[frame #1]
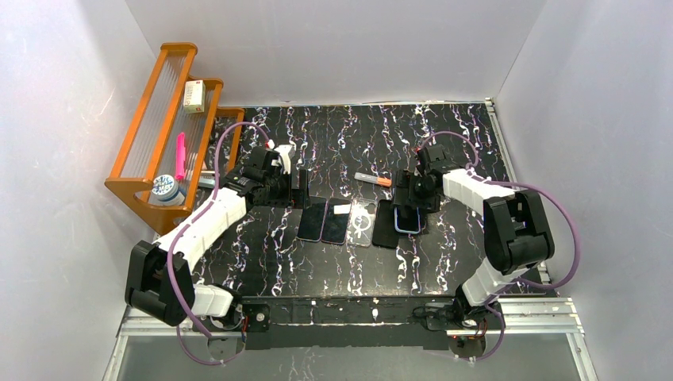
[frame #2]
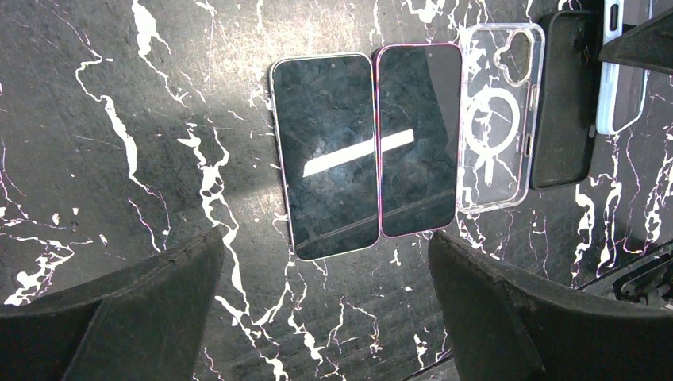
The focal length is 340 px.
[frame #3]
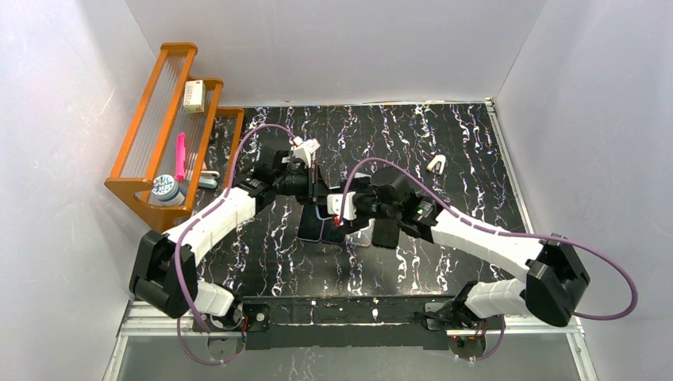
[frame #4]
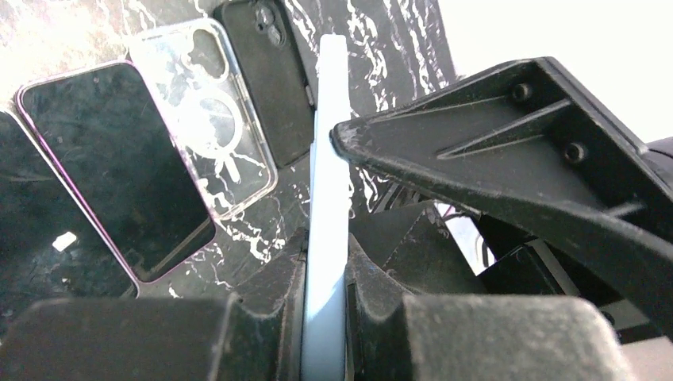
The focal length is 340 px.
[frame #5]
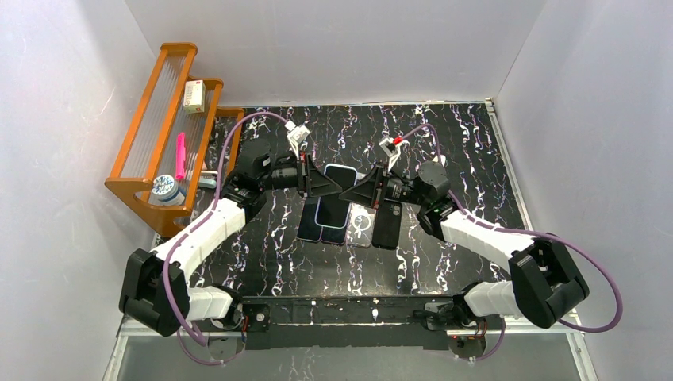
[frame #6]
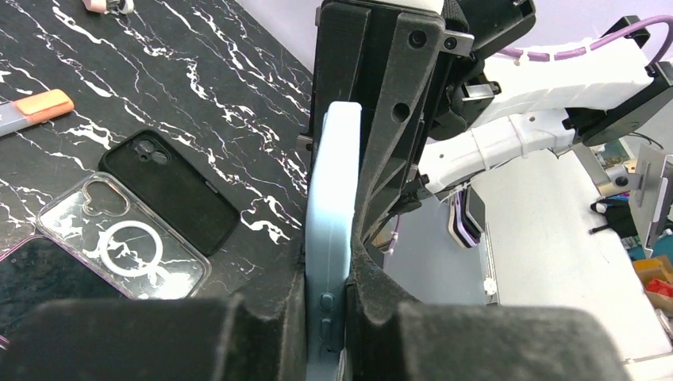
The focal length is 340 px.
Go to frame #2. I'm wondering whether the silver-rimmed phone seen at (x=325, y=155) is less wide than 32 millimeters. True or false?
false

